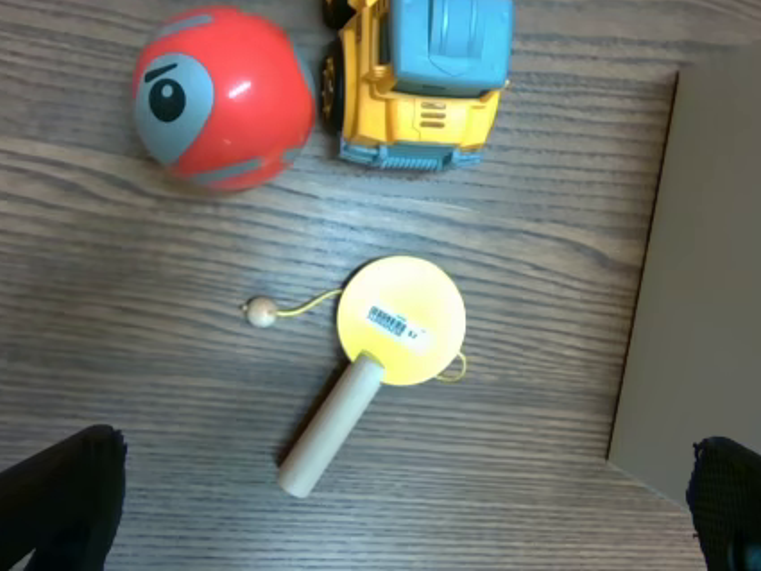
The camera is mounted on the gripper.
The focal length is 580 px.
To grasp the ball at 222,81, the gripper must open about 5 cm.
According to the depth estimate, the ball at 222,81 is 17 cm from the camera.
